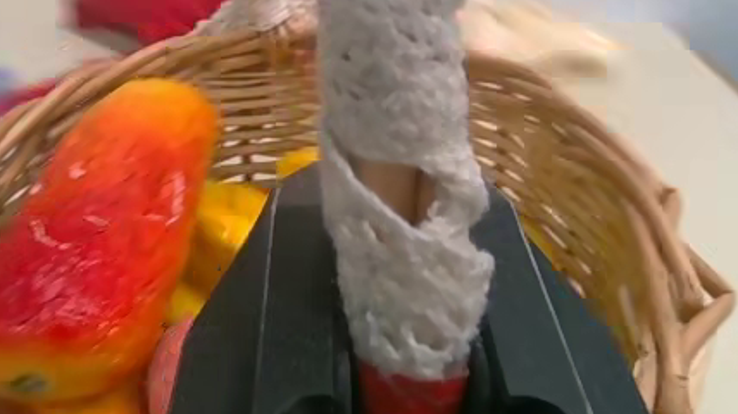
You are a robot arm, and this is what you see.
Across, is the mango at x=61, y=314 bigger than 3 cm?
yes
Give me the range from the camera to the mango at x=61, y=314.
roughly 16.4 cm
Let me know the length of the mango at x=61, y=314.
roughly 10.7 cm
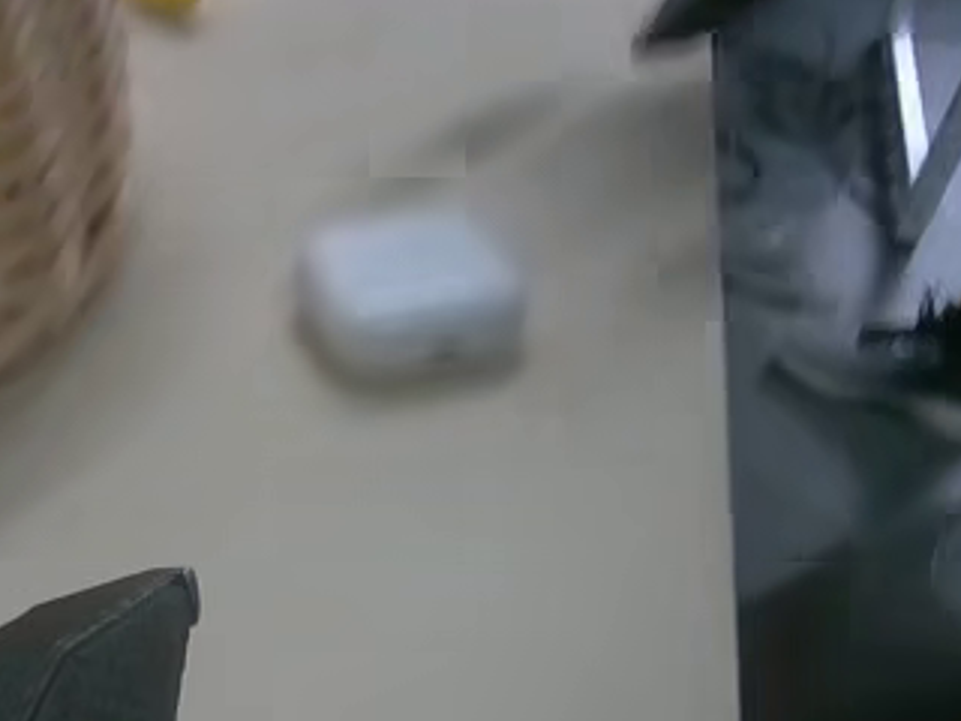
Across, is the small white case at x=409, y=295 bigger than 8 cm?
no
Give me the range from the camera to the small white case at x=409, y=295.
roughly 29.2 cm
